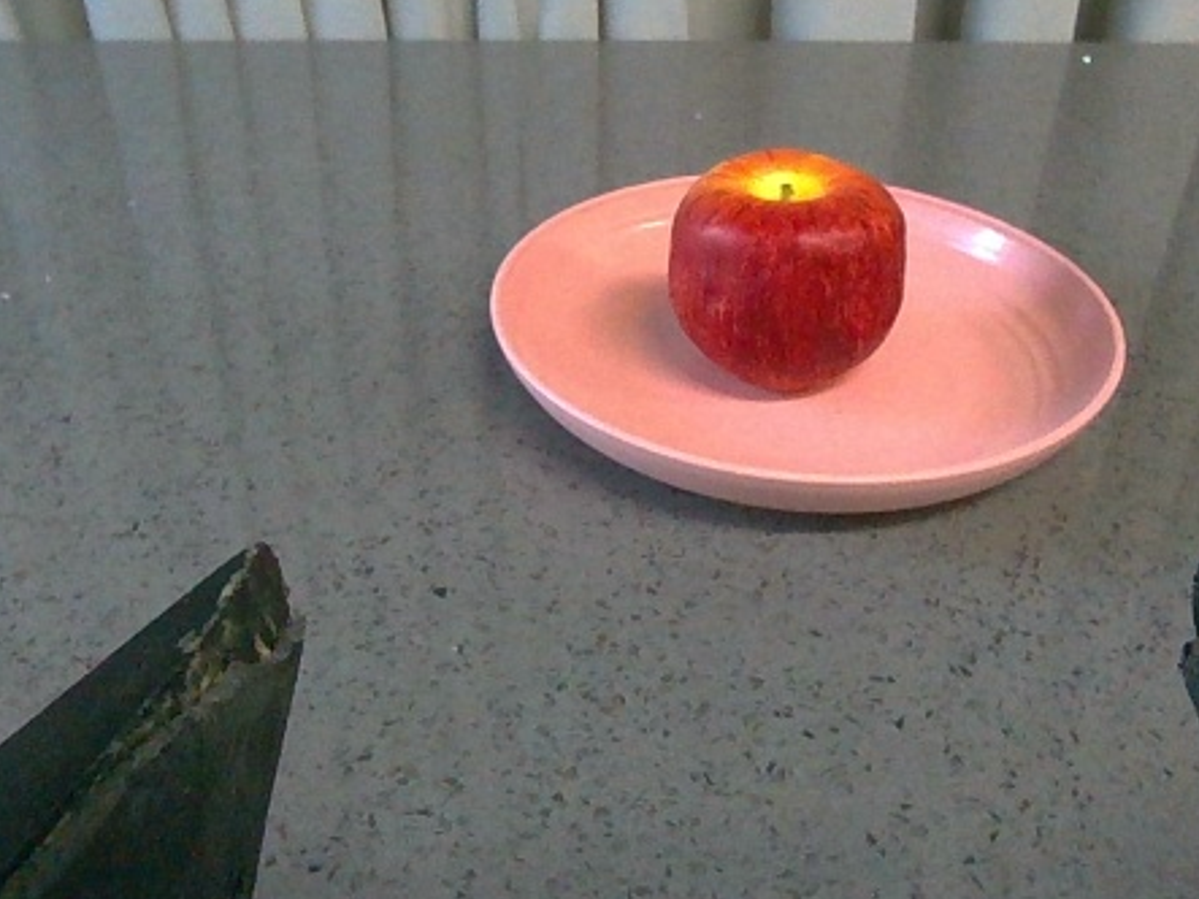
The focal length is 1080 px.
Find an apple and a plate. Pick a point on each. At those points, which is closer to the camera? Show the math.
Apple: at (791, 236), depth: about 29.7 cm
Plate: at (1000, 358), depth: about 35.0 cm
Depths: 29.7 < 35.0
Answer: apple
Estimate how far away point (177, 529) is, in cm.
28.6
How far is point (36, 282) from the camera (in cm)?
41.1
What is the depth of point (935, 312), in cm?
37.7
